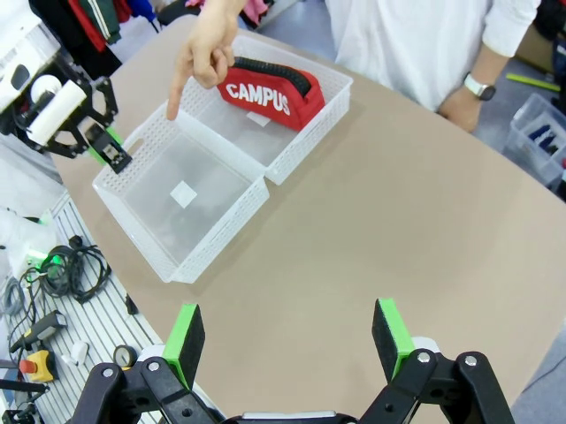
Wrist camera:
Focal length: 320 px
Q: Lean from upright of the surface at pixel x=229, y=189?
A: 89 deg
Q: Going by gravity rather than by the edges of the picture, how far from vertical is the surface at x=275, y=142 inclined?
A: 89 deg
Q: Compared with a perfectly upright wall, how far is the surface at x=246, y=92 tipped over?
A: 19 deg
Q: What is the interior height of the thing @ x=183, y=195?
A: 7.1 cm
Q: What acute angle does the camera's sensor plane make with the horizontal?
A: 27 deg
